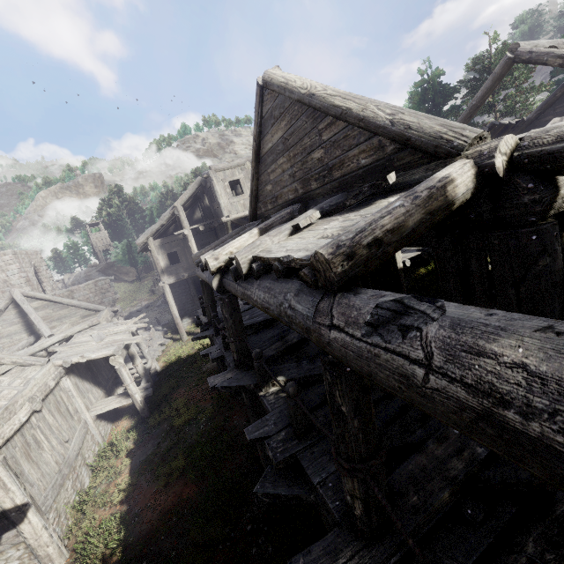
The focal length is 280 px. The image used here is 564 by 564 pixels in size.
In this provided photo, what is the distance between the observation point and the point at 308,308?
259 centimetres

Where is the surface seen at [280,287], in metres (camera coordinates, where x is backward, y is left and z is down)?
(-3.31, 0.02, 0.07)

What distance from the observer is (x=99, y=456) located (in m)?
12.2

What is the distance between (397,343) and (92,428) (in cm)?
1558

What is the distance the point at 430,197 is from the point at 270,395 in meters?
4.25

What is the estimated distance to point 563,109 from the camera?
12203mm

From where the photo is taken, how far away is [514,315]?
1.27 meters

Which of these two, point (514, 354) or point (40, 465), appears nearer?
point (514, 354)

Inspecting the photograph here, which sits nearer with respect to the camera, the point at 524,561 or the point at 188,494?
the point at 524,561

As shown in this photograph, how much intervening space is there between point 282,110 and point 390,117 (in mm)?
3172

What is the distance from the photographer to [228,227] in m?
17.2

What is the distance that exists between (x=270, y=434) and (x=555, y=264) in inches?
161

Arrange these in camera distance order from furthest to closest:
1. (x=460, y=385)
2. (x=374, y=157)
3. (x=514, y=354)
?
1. (x=374, y=157)
2. (x=460, y=385)
3. (x=514, y=354)

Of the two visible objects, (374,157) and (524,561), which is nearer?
(524,561)

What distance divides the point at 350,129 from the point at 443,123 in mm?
1581

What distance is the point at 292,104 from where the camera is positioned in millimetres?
5746

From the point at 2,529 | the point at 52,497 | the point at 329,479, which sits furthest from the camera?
the point at 52,497

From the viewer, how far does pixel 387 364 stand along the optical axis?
1598mm

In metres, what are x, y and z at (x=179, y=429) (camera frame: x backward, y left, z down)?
(-11.13, 4.05, 5.83)

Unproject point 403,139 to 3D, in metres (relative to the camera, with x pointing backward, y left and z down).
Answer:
(-3.69, -1.59, -1.86)

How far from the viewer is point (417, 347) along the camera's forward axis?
1.43 m

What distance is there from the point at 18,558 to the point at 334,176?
1292cm

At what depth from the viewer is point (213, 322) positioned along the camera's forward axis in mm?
9164
